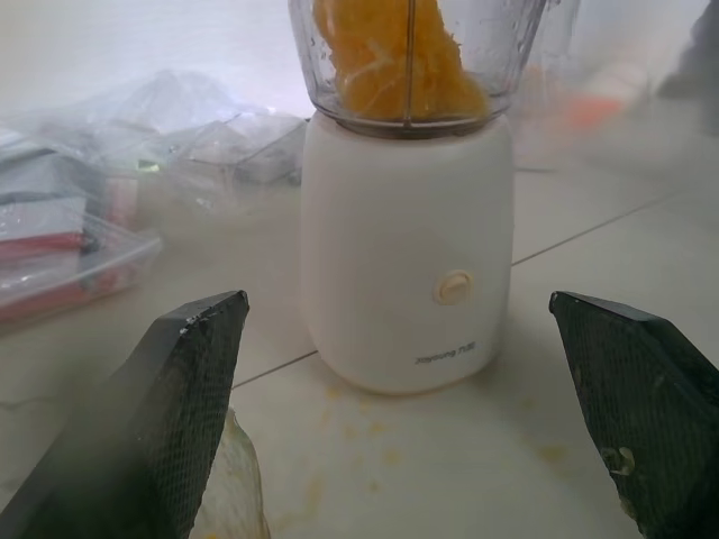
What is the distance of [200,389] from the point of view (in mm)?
73

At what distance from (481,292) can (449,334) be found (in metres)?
0.027

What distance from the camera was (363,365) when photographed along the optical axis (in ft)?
0.804

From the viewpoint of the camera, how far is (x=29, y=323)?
0.311 meters

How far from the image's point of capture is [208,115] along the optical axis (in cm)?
48.5

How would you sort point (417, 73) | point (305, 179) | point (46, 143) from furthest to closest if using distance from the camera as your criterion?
point (46, 143)
point (305, 179)
point (417, 73)

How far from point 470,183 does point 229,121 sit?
37.0 cm

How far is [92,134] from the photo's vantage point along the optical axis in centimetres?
42.7

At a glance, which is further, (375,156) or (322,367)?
(322,367)

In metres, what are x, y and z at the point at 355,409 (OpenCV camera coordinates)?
(0.000, 0.077, 0.248)

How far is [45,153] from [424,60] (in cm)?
39.5

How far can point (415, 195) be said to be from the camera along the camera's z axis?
19.4 cm

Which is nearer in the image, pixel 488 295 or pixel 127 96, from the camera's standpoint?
pixel 488 295

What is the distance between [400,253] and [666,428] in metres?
0.148

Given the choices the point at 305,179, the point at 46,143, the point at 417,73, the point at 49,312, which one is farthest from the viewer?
the point at 46,143

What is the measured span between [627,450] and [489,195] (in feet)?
0.487

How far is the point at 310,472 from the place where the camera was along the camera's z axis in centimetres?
21.6

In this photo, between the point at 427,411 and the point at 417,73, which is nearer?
the point at 417,73

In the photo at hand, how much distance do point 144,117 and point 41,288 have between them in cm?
23.0

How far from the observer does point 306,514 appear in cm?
19.9

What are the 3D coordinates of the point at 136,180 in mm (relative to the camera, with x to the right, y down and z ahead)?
(-206, -86, 413)

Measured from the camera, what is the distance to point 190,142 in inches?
17.75

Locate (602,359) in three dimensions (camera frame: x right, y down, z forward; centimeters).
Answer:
(4.6, 1.6, 8.1)
